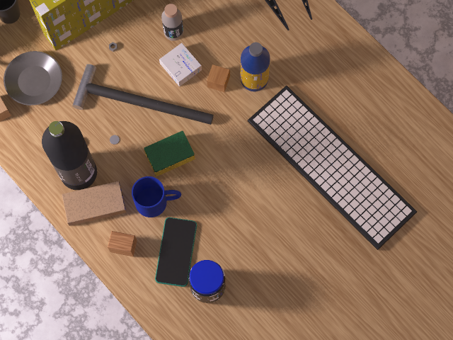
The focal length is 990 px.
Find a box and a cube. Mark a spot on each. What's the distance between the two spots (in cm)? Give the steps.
Box: pixel (93, 203), depth ≈ 228.7 cm
Cube: pixel (218, 78), depth ≈ 236.0 cm
Gap in the image plane ≈ 41.3 cm
Depth gap = 236.0 − 228.7 = 7.3 cm
Total distance = √(gap in the image plane² + depth gap²) = √(41.3² + 7.3²) = 41.9 cm
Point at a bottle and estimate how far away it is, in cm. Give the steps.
Position in the image: (69, 154)
Edges: (51, 164), (87, 146)
Span in pixels = √((87 − 51)² + (164 − 146)²) = 40 px
Real span ≈ 8.5 cm
Depth = focal length × real span ÷ span in pixels = 990 × 8.5 ÷ 40 = 210.4 cm
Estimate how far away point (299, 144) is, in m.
2.340
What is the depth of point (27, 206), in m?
2.938
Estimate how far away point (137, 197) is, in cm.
231.5
